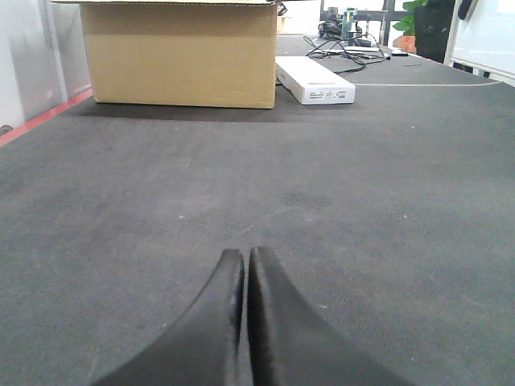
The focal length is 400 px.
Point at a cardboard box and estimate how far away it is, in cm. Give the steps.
Location: (180, 51)
Opposite edges: (87, 54), (275, 54)
Apparent size = 275 − 87 = 188 px
Physical size ≈ 44.5 cm
Depth = focal length × physical size / apparent size = 400 × 44.5 / 188 = 94.7 cm
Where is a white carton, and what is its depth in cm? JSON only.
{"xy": [315, 80], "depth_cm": 109.5}
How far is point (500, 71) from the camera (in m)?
1.384
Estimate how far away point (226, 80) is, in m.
0.967
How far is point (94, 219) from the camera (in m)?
0.485
